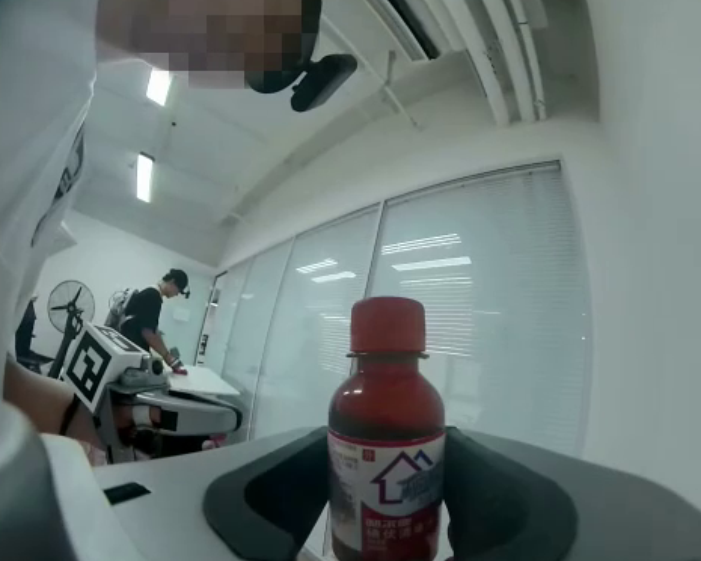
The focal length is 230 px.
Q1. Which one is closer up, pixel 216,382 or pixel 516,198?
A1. pixel 516,198

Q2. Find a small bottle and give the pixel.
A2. 388,445

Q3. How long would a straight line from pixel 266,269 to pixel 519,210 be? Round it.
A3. 2.4 m

